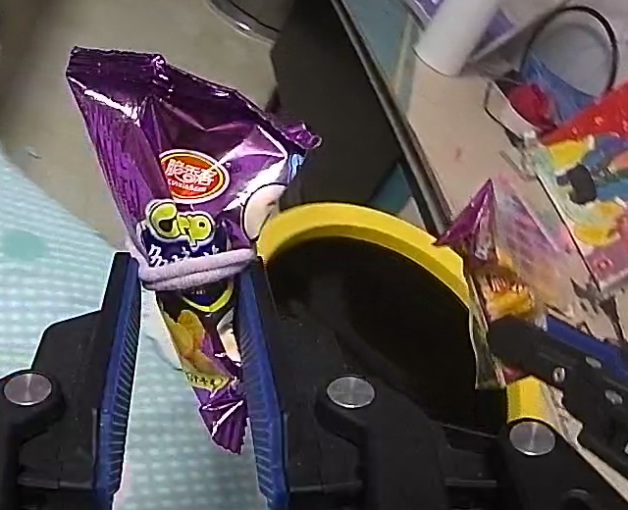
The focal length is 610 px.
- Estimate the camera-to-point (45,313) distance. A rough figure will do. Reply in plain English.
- It's about 240 mm away.
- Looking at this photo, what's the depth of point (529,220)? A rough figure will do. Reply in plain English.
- 782 mm.
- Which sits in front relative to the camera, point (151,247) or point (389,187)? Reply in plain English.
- The closer one is point (151,247).
